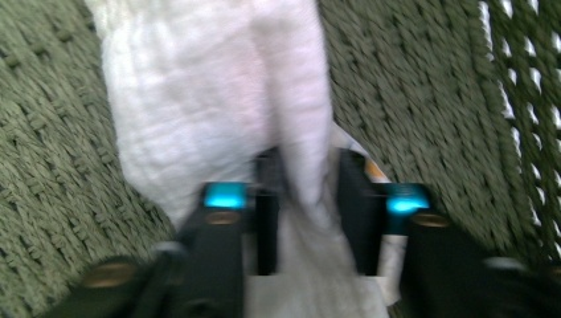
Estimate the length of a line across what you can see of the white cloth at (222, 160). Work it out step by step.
True size: about 7.8 cm
Edges: (130, 181), (345, 134)
Apparent size = sqrt((345 - 130)^2 + (181 - 134)^2) = 220 px
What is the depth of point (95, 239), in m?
0.119
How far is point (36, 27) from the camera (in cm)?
10.0
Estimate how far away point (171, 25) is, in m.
0.084
